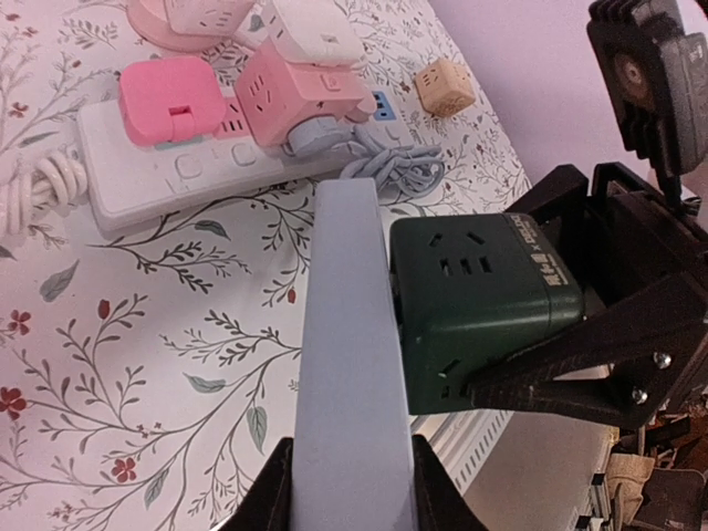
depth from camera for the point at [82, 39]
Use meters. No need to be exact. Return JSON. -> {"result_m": 0.20}
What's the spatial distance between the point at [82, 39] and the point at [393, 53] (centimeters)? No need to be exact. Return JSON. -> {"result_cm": 38}
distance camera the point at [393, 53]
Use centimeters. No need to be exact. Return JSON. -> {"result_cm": 46}
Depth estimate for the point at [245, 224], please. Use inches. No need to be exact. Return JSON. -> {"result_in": 10}
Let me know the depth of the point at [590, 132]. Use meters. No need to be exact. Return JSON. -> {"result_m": 0.58}
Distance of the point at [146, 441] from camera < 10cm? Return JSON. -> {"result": false}
